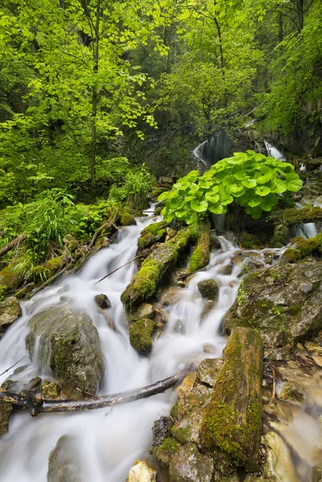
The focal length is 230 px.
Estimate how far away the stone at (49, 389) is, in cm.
257.2
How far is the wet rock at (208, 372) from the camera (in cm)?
228.3
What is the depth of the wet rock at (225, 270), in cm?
417.2
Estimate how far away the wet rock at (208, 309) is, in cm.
350.8
